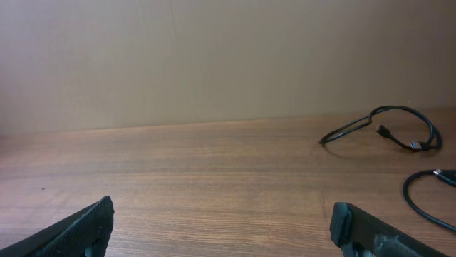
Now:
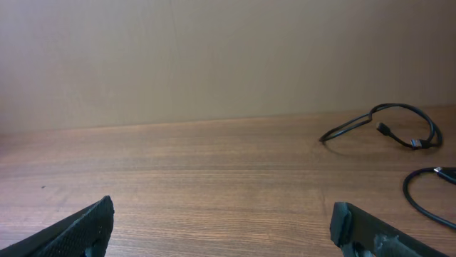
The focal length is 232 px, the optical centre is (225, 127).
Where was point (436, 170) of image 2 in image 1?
[436, 172]
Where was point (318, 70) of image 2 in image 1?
[318, 72]
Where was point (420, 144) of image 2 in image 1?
[419, 146]
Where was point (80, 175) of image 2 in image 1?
[80, 177]
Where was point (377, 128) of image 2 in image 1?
[377, 131]
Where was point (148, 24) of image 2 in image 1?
[149, 27]
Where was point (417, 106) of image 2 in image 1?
[416, 109]
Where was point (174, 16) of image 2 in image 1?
[175, 19]
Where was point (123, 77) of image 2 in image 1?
[123, 79]
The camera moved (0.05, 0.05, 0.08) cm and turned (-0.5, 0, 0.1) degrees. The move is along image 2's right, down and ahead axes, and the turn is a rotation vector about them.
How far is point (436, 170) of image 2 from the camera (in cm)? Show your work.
Match in image 1: (436, 172)
Lens distortion: small
Without the rotation = (436, 172) rotated by (0.5, 0, -0.1) degrees = (436, 170)
Parallax in x = 436 − 436 = 0 px, too small to triangulate
Estimated depth ≈ 34.9 cm
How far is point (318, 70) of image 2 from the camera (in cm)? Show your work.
Match in image 1: (318, 72)
Lens distortion: small
Without the rotation = (318, 72) rotated by (0.5, 0, -0.1) degrees = (318, 70)
Parallax in x = 318 − 318 = 0 px, too small to triangulate
Estimated depth ≈ 55.5 cm
